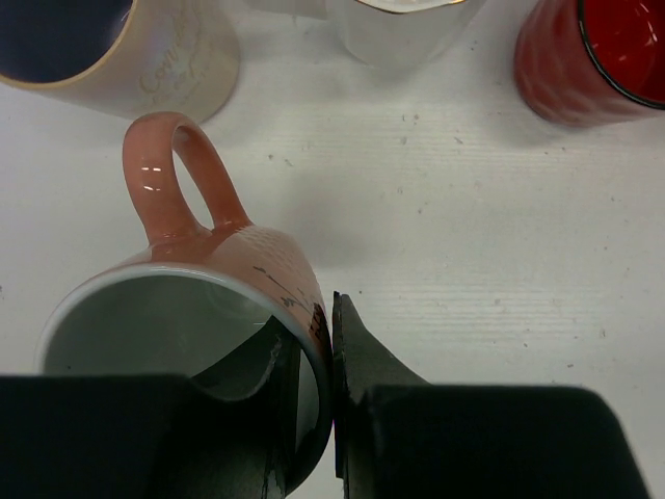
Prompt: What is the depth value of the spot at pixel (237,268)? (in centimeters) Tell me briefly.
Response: Somewhere near 10.6 centimeters.

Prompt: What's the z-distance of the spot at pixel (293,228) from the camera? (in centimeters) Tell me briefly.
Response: Somewhere near 27.3 centimeters.

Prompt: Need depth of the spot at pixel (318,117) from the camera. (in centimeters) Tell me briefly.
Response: The spot at pixel (318,117) sits about 26.0 centimeters away.

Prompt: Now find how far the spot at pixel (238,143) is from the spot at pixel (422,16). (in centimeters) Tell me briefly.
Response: About 15.5 centimeters.

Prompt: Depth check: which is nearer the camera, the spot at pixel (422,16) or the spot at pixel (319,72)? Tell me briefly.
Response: The spot at pixel (422,16) is closest.

